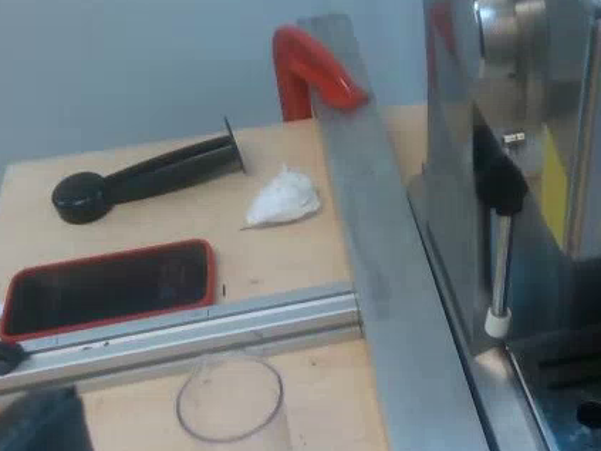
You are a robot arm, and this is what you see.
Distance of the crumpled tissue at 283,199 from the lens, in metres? 0.688
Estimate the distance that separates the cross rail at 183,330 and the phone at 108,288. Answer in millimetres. 91
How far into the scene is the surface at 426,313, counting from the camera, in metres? 0.524
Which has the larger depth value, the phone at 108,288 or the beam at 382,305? phone
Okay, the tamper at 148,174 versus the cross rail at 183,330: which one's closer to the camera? cross rail
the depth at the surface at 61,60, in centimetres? 100.9
